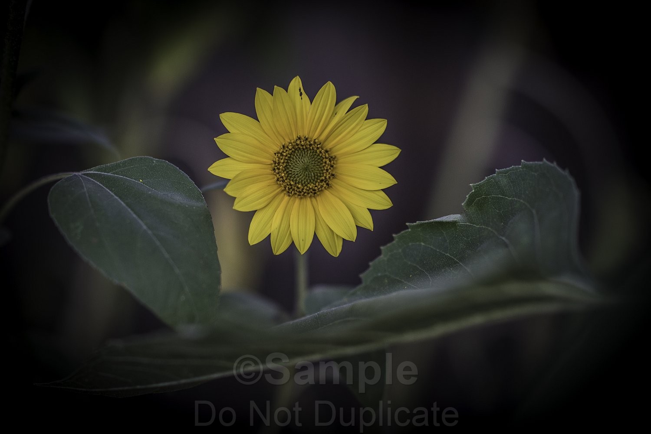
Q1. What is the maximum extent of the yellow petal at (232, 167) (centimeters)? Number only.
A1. 2.8

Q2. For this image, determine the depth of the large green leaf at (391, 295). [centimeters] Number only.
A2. 23.9

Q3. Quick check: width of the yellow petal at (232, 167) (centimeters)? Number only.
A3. 0.9

